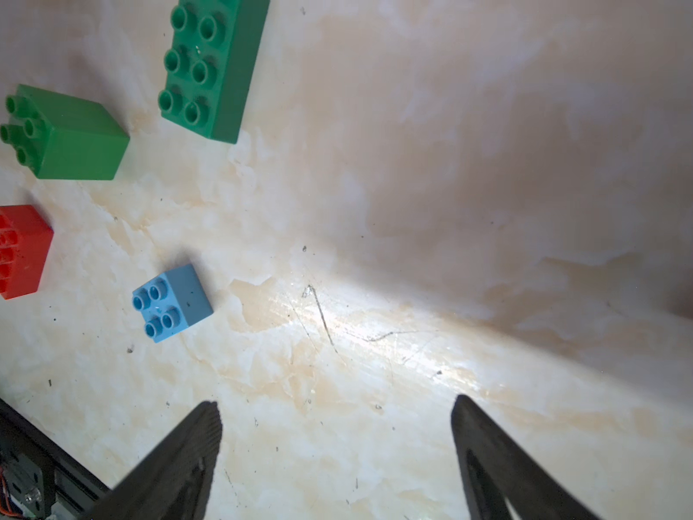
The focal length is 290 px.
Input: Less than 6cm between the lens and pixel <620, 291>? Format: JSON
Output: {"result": false}
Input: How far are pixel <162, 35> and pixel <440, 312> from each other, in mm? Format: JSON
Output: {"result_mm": 196}
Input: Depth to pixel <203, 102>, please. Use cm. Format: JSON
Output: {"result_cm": 12.8}
